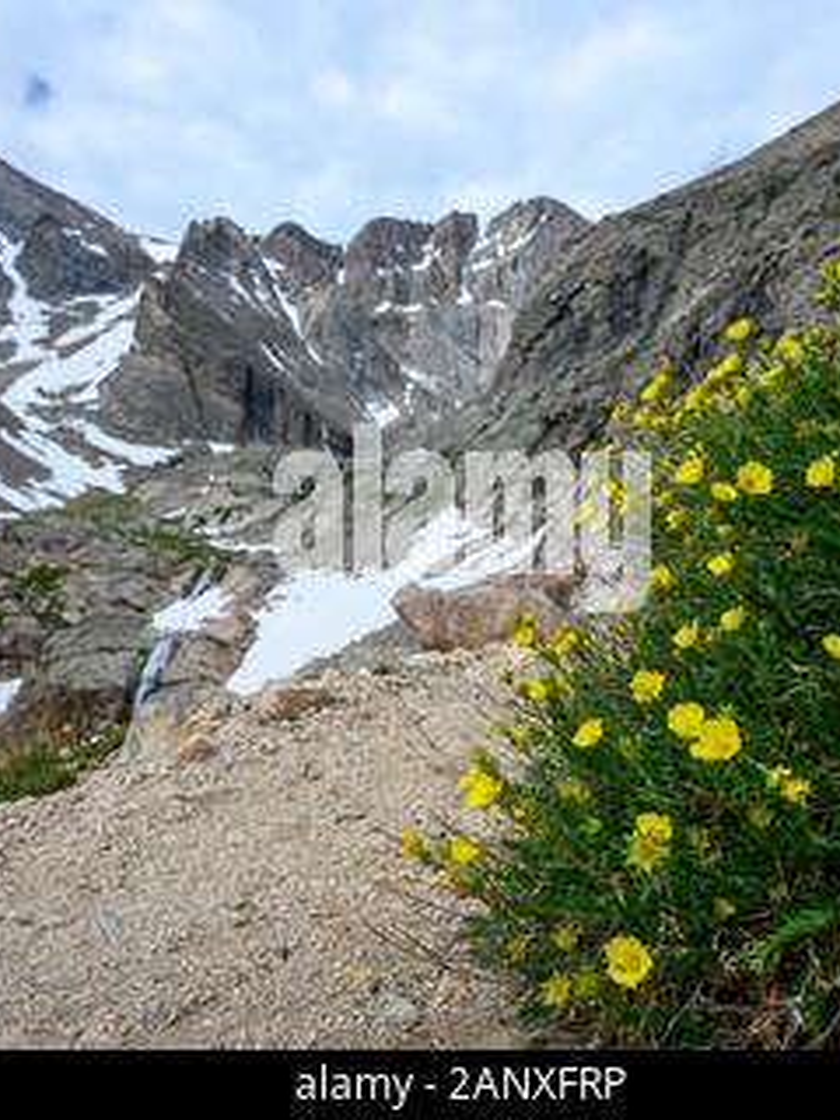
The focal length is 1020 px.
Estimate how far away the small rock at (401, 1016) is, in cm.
334.9
